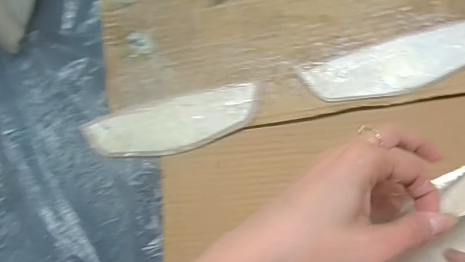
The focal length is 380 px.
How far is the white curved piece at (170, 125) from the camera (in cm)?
36.0
